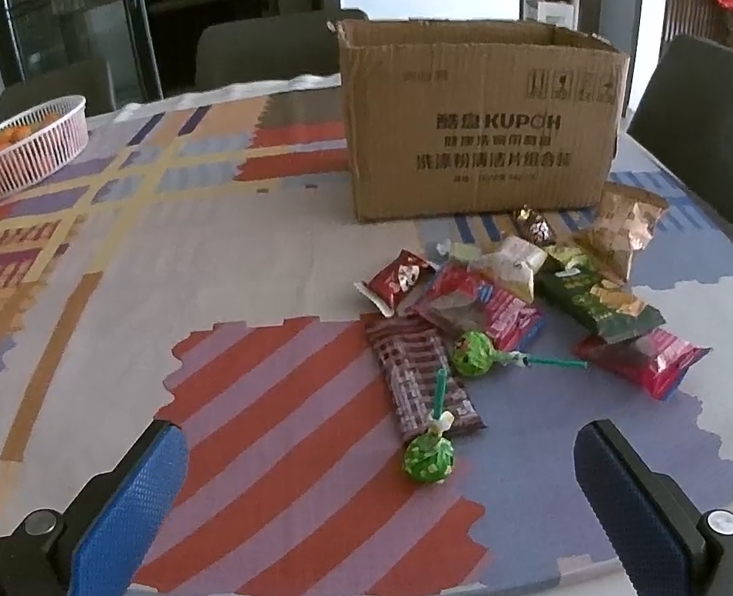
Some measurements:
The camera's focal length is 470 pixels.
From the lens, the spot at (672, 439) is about 0.219 meters away.
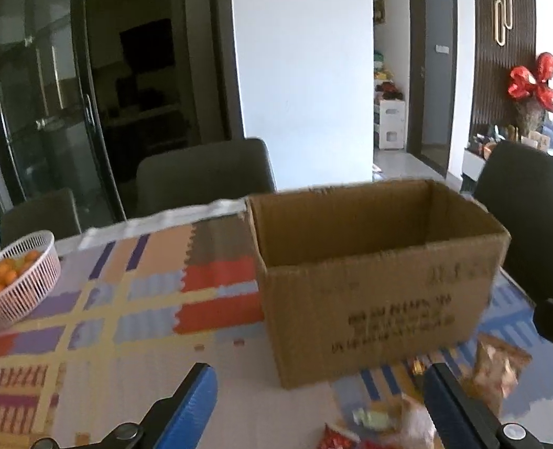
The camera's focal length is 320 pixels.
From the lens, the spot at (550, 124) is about 2.193 meters away.
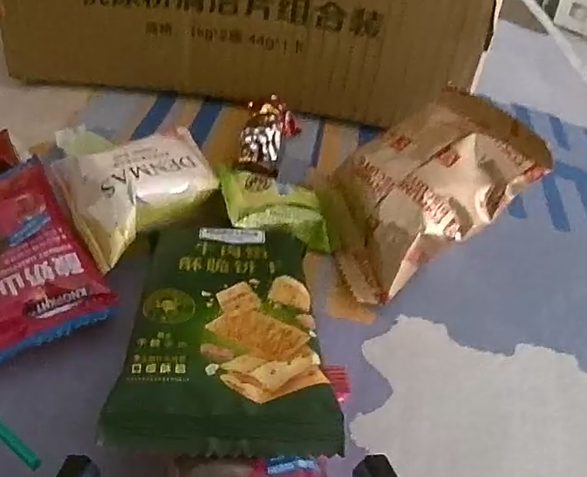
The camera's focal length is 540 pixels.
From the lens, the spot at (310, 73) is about 0.233 meters away.
